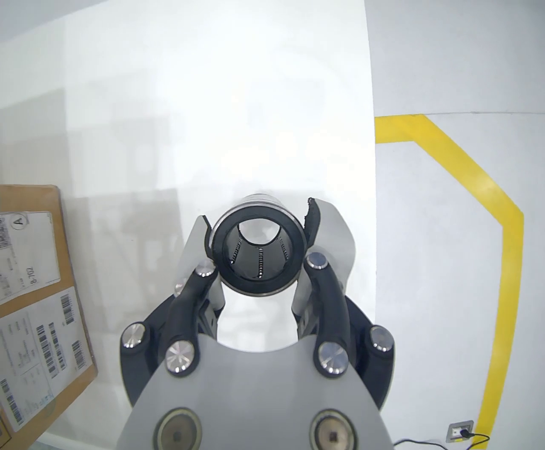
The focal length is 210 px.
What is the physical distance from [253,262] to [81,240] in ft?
0.711

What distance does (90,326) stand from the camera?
22.8 centimetres

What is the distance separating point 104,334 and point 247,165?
0.254 metres

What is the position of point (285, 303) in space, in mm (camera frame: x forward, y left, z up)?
(202, -21, -86)

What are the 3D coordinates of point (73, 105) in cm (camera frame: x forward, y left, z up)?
(19.7, 19.8, 11.7)

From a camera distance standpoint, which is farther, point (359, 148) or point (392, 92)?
point (392, 92)

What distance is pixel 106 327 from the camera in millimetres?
226

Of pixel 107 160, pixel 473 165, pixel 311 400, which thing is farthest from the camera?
pixel 473 165

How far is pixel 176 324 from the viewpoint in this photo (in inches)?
2.64

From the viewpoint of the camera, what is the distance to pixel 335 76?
17.1cm

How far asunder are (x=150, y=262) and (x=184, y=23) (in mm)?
236

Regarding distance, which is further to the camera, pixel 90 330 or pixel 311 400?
pixel 90 330

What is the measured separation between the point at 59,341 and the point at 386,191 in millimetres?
888

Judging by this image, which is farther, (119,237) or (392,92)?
(392,92)

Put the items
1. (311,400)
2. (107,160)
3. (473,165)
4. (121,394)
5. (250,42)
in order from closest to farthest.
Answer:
(311,400) < (250,42) < (107,160) < (121,394) < (473,165)

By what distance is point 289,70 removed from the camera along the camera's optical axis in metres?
0.173

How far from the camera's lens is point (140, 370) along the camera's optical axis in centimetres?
6.2

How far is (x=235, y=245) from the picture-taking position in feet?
0.387

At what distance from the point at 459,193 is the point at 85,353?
42.78 inches

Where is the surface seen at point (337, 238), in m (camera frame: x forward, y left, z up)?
(0.093, -0.034, -0.010)

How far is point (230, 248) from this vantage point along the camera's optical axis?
4.37 inches

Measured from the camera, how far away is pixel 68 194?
21.1 centimetres

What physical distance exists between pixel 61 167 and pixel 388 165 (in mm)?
868
